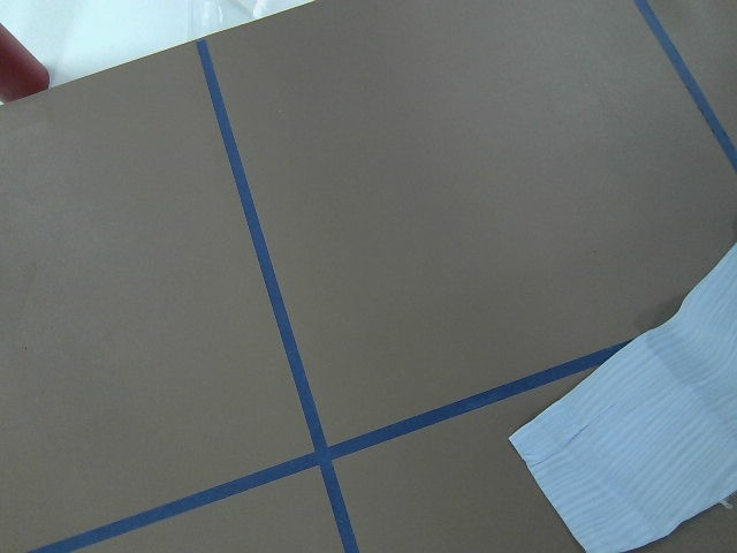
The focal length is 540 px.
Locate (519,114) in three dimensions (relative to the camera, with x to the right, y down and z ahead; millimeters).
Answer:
(132, -145, 471)

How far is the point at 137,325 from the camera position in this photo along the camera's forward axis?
443 mm

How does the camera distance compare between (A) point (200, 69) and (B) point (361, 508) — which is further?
(A) point (200, 69)

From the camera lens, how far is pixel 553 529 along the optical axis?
38.4 centimetres

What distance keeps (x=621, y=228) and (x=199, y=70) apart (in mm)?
403

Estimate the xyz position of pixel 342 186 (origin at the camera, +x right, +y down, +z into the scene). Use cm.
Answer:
(-2.3, -8.1, 46.4)

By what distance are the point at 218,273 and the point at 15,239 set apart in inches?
7.41

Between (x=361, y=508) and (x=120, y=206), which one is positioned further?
(x=120, y=206)

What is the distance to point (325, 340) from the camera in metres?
0.429

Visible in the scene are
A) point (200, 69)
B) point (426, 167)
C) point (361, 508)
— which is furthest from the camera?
point (200, 69)

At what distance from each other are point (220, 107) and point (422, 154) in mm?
191

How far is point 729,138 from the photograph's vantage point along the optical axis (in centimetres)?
45.3

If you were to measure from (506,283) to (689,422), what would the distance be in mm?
166

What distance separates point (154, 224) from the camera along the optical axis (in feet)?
1.529

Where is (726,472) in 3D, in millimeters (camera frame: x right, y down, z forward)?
(257, 139, 383)

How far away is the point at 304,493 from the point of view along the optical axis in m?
0.401

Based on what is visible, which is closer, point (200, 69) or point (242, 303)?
point (242, 303)

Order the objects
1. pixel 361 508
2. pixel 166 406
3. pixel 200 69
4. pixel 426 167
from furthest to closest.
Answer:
pixel 200 69
pixel 426 167
pixel 166 406
pixel 361 508

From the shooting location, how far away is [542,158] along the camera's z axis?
459mm

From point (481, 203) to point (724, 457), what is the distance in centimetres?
26.1

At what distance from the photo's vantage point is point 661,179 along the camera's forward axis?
0.447 metres

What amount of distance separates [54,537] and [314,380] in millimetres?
228

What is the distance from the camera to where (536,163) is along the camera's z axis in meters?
0.458
